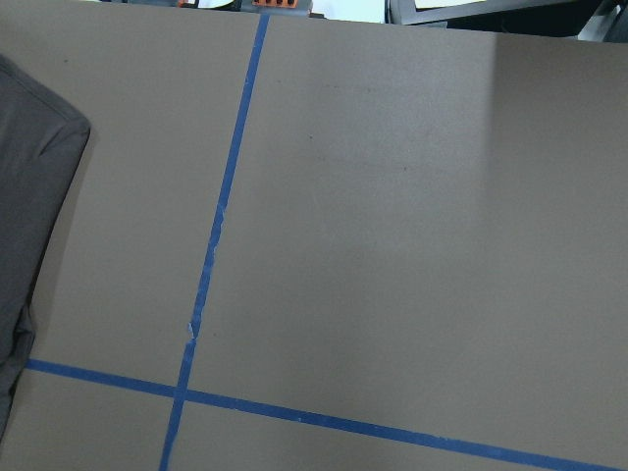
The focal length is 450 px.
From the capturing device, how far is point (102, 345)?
43.5 centimetres

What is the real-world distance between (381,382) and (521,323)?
13.5 centimetres

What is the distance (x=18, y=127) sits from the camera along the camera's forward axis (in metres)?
0.496

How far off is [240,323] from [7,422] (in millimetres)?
242

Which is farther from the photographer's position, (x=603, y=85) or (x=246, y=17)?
(x=246, y=17)

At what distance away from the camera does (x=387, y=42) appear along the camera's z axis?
0.476 metres

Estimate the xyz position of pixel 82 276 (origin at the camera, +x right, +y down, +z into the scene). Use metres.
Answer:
(-0.232, 0.042, 0.452)

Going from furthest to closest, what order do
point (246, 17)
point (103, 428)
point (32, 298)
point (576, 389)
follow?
point (246, 17)
point (32, 298)
point (103, 428)
point (576, 389)

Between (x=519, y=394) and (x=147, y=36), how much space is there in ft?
1.717

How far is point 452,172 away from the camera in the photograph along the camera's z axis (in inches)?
17.30

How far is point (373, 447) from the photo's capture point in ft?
1.289

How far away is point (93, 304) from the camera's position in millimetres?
445

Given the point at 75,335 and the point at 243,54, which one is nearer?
the point at 75,335

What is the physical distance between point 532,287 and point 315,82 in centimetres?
29.1

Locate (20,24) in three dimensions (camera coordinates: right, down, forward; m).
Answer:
(-0.345, -0.245, 0.527)

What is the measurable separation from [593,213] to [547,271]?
71 mm

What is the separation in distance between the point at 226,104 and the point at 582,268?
38.1 cm

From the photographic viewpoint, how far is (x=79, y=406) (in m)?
0.424

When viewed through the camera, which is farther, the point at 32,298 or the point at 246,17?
the point at 246,17

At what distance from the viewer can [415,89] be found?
46.1 cm

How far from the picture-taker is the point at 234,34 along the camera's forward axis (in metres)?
0.495

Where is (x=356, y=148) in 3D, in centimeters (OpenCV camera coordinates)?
(4.1, -8.5, 45.4)

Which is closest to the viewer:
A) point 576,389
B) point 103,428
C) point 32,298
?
point 576,389
